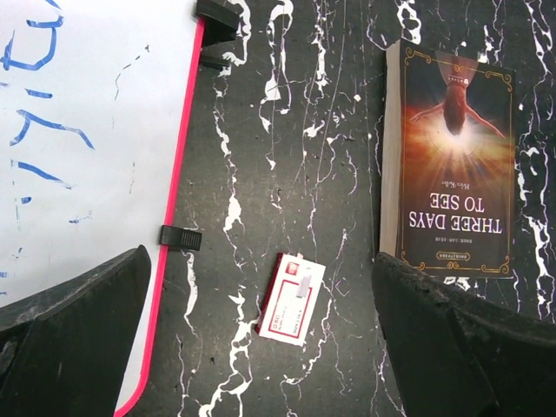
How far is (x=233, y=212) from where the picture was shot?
0.305 m

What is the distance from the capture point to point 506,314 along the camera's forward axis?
0.087m

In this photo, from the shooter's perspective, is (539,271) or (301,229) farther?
(539,271)

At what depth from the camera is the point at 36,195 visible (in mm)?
184

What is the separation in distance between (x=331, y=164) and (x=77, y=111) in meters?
0.206

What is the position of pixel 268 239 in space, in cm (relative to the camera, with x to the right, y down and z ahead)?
(-0.8, 2.6, 31.3)

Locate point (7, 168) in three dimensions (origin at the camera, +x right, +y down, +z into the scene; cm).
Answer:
(-12.9, -1.9, 17.3)

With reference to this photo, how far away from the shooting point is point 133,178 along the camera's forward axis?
227 mm

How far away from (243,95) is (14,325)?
0.270 m

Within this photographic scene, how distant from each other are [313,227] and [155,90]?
16.7 cm

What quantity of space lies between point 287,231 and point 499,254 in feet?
0.696

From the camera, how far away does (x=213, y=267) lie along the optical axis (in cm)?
29.9

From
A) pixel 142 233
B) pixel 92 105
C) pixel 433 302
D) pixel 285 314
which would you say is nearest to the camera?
pixel 433 302

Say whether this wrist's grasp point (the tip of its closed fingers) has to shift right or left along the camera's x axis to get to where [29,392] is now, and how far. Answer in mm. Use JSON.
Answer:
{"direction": "left", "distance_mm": 42}

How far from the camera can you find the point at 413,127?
0.339 meters

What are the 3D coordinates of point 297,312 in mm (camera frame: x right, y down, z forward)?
(16, 84, 305)

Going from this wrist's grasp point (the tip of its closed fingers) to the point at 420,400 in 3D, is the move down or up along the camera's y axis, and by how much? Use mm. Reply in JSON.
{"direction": "down", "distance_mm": 33}

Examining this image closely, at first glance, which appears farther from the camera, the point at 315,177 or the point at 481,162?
the point at 481,162

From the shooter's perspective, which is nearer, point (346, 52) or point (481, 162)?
point (346, 52)

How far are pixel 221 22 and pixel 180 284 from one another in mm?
194

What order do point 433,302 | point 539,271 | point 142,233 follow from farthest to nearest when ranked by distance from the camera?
1. point 539,271
2. point 142,233
3. point 433,302

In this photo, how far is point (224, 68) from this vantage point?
0.310m

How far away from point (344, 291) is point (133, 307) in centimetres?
23.0

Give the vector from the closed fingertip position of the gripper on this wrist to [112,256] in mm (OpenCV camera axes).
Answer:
(-91, 10, 71)

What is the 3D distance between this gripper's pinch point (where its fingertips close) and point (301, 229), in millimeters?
175

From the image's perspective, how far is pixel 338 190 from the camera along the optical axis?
333mm

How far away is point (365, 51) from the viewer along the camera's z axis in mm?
349
